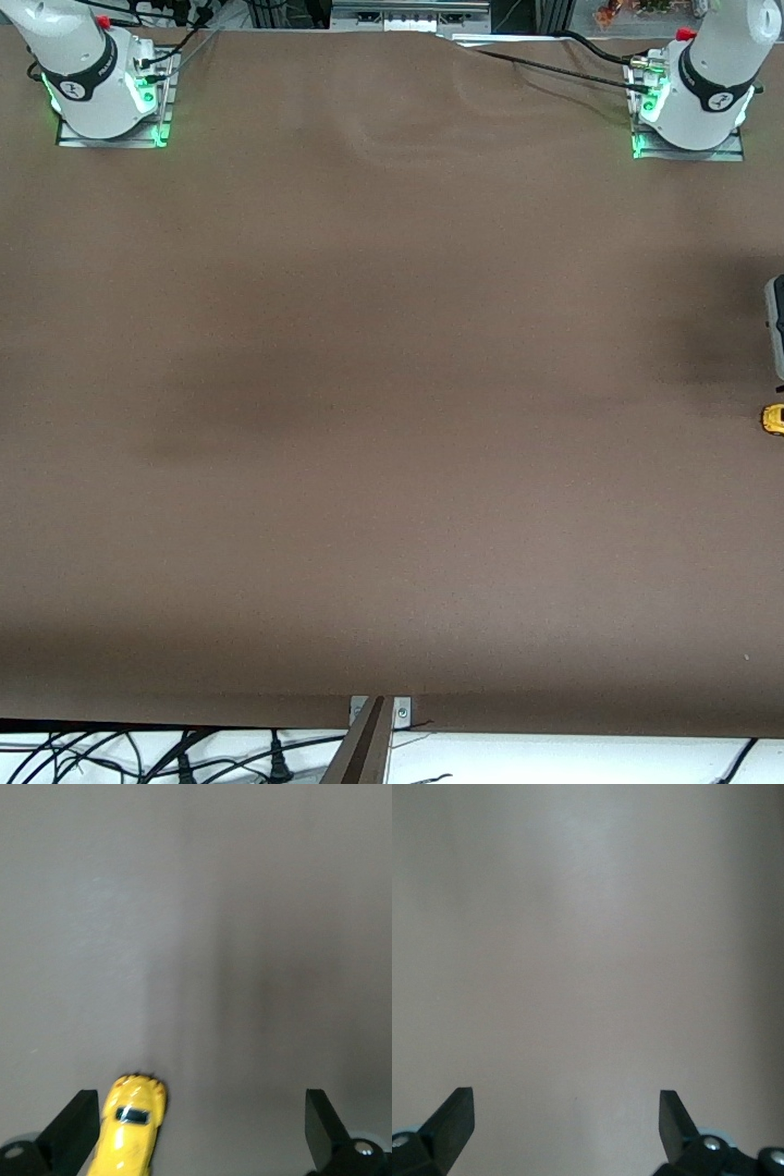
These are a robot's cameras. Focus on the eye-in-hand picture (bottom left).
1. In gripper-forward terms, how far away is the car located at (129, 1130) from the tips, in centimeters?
8.9cm
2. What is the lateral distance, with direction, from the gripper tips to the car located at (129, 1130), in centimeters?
6.1cm left
